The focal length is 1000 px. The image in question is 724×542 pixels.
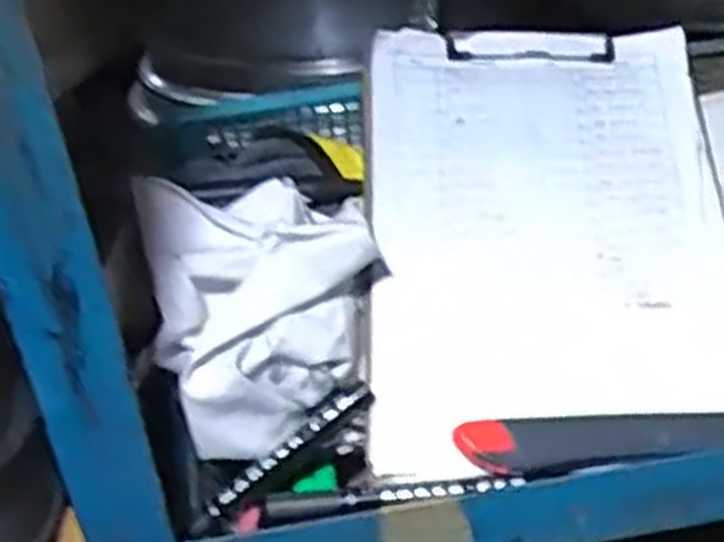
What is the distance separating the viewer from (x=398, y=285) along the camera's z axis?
589 mm

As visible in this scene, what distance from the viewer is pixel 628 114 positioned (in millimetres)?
655

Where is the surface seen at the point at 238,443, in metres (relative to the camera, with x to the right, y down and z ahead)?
(-0.067, 0.095, 0.559)

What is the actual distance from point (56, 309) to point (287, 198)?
18.5 centimetres

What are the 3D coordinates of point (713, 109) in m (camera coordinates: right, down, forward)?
(0.236, -0.109, 0.656)

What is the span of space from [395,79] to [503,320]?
177 mm

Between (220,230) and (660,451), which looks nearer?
(660,451)

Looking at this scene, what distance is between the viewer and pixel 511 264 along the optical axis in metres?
0.593

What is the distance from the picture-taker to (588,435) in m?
0.526

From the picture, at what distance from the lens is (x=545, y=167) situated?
0.623 metres

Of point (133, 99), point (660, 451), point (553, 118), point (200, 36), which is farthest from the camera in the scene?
point (133, 99)

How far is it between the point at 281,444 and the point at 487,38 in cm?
31.1

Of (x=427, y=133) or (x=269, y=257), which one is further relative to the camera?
(x=427, y=133)

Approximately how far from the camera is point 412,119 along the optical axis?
0.631 m

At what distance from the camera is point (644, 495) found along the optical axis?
0.524 meters

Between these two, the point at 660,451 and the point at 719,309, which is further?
the point at 719,309

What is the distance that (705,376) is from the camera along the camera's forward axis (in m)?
0.557

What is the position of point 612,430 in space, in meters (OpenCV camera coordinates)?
(0.133, 0.085, 0.527)

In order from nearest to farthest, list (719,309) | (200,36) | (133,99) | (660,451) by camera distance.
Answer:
(660,451)
(719,309)
(200,36)
(133,99)

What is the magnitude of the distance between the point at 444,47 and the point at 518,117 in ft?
0.235

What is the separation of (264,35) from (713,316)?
585 mm

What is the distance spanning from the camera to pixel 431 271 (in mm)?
590

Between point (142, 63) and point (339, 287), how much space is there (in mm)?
699
